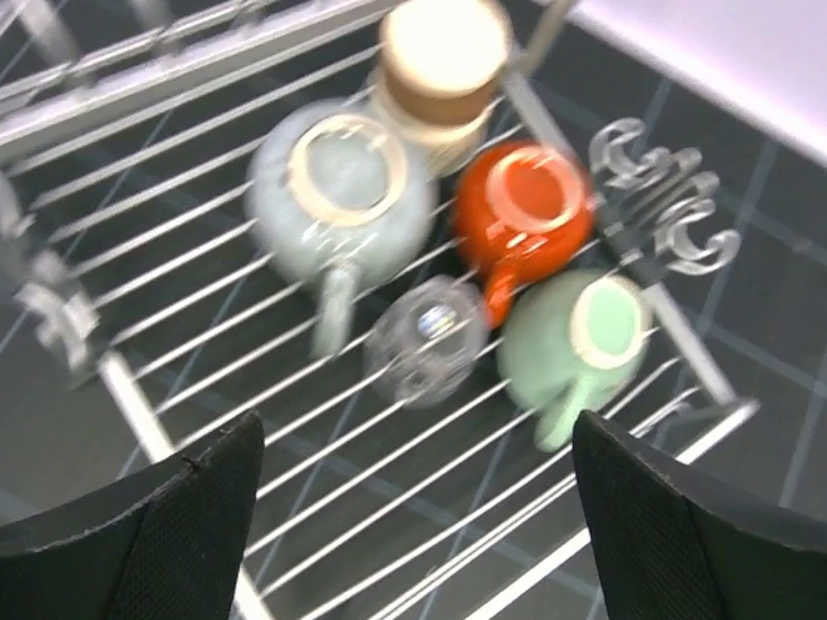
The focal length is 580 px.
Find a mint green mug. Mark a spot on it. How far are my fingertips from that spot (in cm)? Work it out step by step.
Where the fingertips would meet: pixel (417, 429), depth ≈ 14.9 cm
Mint green mug: pixel (571, 348), depth ≈ 31.2 cm
Ahead = object depth - fingertip depth = 31.2 - 14.9 = 16.3 cm
Right of the fingertips ≈ 7.9 cm
Down from the fingertips ≈ -2.4 cm
Distance = √(ahead² + right² + down²) = √(16.3² + 7.9² + (-2.4)²) = 18.3 cm
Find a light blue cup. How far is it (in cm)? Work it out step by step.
Location: (342, 199)
Edge pixels: (253, 161), (395, 275)
Apparent size = √((395 - 253)² + (275 - 161)²) = 182 px
Actual size ≈ 8.8 cm
Depth = focal length · actual size / apparent size = 580 · 8.8 / 182 = 28.0 cm
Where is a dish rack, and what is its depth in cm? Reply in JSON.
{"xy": [148, 289], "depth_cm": 37.6}
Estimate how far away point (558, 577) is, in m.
0.39
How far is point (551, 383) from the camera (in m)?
0.33
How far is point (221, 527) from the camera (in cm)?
12.0
